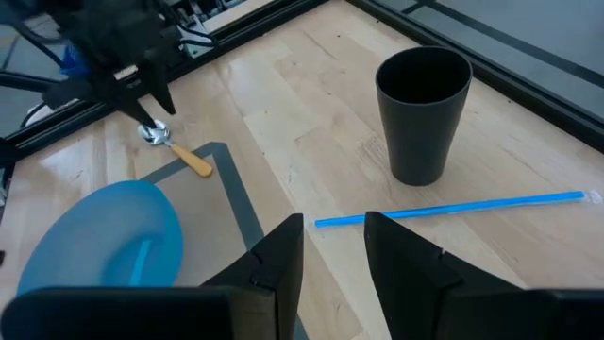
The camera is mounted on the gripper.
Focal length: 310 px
Horizontally in the photo, is the path from the black cup to the blue straw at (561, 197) to the right or to the left?
A. left
B. right
Answer:
B. right
If you start at the black cup and move toward the blue straw in the picture, do you go down or up?
A. up
B. down
Answer:
B. down
